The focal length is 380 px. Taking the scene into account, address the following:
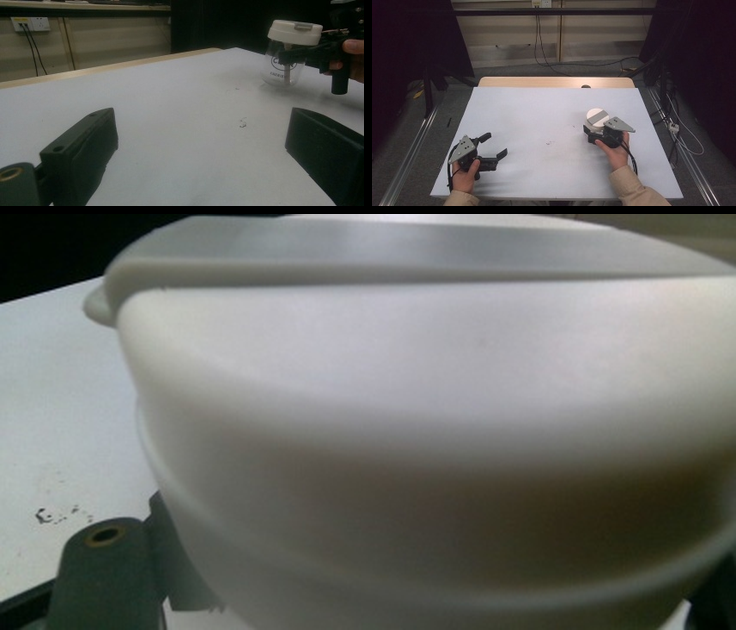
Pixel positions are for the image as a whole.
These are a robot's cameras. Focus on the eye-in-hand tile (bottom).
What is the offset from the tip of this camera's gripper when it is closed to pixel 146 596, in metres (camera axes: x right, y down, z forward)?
(-0.041, 0.019, -0.057)

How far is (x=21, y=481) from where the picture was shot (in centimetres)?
20.1

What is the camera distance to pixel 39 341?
34.5 centimetres

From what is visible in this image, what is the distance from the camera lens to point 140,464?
0.704ft

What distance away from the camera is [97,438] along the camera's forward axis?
0.233 m

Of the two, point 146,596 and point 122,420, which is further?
point 122,420

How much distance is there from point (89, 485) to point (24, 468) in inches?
1.75

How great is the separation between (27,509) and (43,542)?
0.092ft

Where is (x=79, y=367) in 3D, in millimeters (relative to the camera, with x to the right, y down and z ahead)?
(-236, -44, 307)

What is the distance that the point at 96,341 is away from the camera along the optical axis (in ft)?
1.144

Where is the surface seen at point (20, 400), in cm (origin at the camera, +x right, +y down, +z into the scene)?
(-24.5, -1.5, 26.4)

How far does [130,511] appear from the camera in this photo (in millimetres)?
187

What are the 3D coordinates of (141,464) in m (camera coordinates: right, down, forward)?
(-0.129, 0.025, 0.215)

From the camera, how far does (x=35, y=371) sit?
0.980 feet

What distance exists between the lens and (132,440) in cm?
23.2

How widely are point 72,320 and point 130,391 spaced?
19.1cm

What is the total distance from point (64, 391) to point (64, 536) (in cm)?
15.0

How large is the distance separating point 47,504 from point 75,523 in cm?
2.4

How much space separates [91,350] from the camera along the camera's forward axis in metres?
0.333

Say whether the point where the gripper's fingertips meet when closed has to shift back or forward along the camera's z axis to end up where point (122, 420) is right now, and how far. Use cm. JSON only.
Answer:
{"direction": "forward", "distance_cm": 13.6}

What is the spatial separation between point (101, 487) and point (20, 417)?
0.105 m
